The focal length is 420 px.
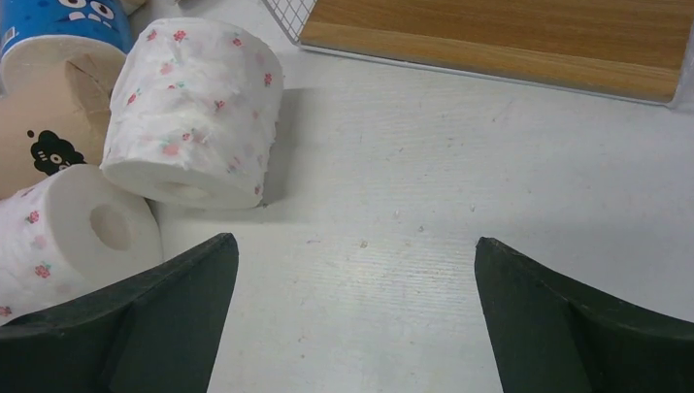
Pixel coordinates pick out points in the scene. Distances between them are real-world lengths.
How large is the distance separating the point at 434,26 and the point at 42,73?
1.115ft

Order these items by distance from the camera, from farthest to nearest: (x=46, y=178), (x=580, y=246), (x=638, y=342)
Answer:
(x=46, y=178) → (x=580, y=246) → (x=638, y=342)

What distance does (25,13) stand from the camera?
0.37 metres

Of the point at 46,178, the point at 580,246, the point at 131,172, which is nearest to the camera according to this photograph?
the point at 580,246

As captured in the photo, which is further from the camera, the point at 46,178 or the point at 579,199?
the point at 46,178

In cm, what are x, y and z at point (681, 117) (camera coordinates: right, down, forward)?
(21.1, -5.0, 25.3)

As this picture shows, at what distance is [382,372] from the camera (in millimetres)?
274

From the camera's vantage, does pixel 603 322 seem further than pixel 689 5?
No

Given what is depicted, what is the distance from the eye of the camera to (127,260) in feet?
1.08

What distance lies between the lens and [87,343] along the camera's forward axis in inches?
2.74

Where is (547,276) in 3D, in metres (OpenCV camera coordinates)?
(0.050, 0.020, 0.103)

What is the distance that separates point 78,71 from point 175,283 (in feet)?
1.04

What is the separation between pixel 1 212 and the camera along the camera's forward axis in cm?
30.3

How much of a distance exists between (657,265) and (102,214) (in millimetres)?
384

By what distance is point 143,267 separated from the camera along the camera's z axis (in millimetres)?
341

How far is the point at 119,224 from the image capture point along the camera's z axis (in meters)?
0.34

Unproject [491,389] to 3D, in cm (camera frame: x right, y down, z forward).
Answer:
(8.6, 11.5, 24.7)

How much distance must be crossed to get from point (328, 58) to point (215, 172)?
16.0 cm

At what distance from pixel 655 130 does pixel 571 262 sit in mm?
101

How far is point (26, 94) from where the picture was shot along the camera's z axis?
33.7 centimetres

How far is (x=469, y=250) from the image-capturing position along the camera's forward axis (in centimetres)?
27.7

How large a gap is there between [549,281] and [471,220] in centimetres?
18.8

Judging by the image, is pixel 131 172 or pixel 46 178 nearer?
pixel 131 172
